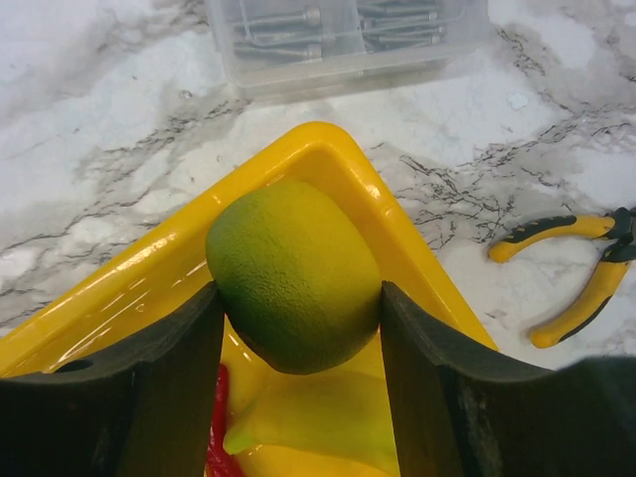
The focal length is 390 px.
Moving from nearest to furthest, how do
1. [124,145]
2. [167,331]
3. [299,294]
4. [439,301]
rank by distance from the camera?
[167,331], [299,294], [439,301], [124,145]

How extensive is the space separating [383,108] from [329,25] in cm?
5.5

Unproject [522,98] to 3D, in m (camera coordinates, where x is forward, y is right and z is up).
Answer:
(0.246, 0.129, 0.090)

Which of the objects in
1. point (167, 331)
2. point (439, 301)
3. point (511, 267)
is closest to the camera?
point (167, 331)

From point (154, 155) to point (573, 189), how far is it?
26.0 centimetres

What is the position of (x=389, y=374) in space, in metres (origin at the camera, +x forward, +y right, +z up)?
(0.124, 0.022, -0.043)

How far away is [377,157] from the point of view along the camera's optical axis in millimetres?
232

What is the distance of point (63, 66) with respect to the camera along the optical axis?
0.671 feet

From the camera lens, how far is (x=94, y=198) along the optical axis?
0.21 m

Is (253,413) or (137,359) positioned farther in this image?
(253,413)

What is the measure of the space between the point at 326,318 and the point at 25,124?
196 millimetres

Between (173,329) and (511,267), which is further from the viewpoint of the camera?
(511,267)

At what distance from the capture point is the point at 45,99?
0.668ft

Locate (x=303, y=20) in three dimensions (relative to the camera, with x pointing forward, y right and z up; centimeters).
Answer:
(21.4, -0.9, 12.2)

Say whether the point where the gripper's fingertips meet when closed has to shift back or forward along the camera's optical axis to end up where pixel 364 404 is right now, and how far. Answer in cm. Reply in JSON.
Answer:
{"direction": "forward", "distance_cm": 1.9}

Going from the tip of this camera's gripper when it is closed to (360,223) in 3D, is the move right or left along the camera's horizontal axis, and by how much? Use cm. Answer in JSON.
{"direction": "right", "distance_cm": 2.4}

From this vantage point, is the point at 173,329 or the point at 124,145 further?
the point at 124,145

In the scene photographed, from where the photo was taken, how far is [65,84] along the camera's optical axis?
20.5 cm

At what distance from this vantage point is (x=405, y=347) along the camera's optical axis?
0.10 meters

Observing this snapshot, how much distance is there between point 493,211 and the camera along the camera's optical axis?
244mm

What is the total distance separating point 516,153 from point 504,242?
60 mm

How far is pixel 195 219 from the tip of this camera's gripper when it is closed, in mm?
53

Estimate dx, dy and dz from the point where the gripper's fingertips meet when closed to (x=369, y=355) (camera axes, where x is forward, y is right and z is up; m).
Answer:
(0.051, 0.031, -0.039)

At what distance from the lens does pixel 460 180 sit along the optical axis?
241 millimetres

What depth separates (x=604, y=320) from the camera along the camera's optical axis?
25.8 centimetres

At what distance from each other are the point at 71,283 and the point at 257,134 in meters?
0.13

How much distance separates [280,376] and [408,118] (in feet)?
0.54
